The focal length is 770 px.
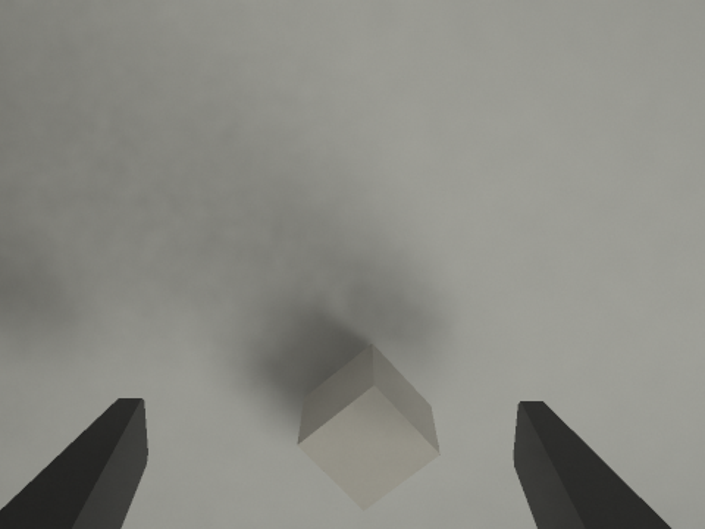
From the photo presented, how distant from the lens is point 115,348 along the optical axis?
0.169 meters

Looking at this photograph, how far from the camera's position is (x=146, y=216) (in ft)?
0.525

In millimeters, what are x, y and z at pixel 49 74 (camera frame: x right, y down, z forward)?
(-60, -38, 151)

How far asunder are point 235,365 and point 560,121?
86mm

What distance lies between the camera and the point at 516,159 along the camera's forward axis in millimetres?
156

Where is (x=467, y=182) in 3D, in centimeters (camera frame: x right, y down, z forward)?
(2.4, -1.7, 15.7)

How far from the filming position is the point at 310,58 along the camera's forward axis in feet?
0.492

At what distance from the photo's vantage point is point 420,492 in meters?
0.180

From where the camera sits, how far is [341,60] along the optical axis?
150 millimetres

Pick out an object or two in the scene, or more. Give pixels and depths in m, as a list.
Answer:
- cube [367,428]: 0.152 m

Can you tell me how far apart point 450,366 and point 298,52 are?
7.4cm

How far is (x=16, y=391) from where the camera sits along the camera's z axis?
17.3 cm

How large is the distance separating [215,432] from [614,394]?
9.1cm

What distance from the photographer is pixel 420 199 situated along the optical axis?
0.520 feet

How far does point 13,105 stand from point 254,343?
69 millimetres
